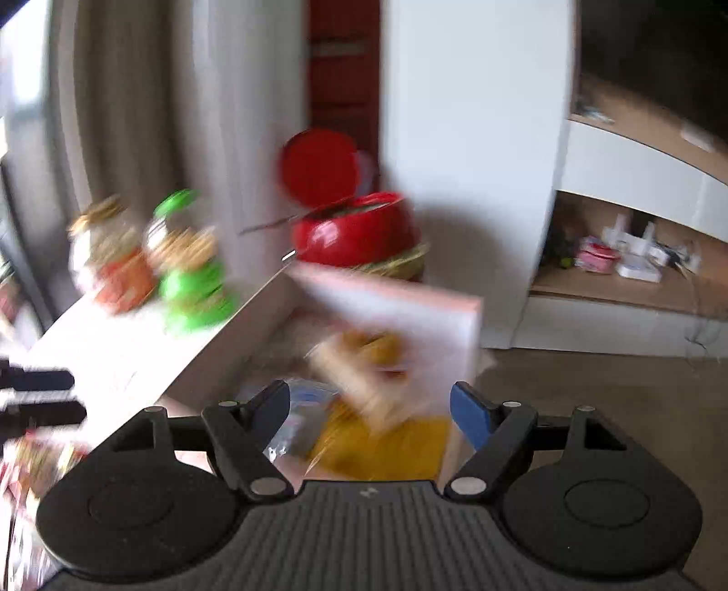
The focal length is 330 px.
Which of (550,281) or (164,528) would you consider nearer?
(164,528)

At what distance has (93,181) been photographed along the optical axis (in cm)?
47.3

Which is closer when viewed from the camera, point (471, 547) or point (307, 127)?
point (471, 547)

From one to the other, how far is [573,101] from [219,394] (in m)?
0.934

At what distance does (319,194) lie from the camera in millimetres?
710

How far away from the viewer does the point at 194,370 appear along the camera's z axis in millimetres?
233

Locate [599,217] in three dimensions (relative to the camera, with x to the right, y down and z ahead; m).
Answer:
(0.884, -0.337, 1.043)

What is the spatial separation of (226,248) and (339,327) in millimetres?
569

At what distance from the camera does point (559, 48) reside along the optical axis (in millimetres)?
532

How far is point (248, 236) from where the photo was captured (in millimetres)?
768

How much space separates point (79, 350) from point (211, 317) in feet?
0.630

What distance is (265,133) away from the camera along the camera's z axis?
66.0 cm

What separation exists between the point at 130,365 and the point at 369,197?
574 mm

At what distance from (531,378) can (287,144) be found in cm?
97.2

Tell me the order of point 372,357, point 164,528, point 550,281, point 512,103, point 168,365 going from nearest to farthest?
point 164,528 → point 372,357 → point 168,365 → point 512,103 → point 550,281

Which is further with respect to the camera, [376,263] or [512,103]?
[512,103]

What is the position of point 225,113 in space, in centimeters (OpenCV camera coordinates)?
(-30.1, -41.2, 59.7)

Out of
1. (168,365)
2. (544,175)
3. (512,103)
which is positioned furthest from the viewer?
(544,175)

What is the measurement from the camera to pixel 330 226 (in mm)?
575

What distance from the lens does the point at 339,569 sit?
0.124 feet

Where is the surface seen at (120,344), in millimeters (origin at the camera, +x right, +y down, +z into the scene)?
(-291, 45, 323)

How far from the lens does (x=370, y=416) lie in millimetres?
224

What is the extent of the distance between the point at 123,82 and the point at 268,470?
2.524ft
